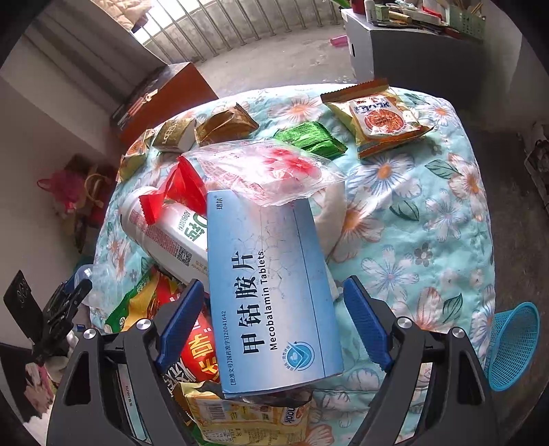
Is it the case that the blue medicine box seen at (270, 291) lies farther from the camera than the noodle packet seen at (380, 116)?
No
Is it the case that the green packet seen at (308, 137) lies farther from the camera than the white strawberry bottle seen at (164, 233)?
Yes
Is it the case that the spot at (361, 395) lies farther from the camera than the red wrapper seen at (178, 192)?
No
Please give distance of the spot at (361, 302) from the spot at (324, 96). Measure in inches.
Close to 8.6in.
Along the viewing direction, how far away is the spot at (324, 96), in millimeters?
Around 205mm.
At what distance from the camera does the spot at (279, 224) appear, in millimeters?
135mm from the camera.
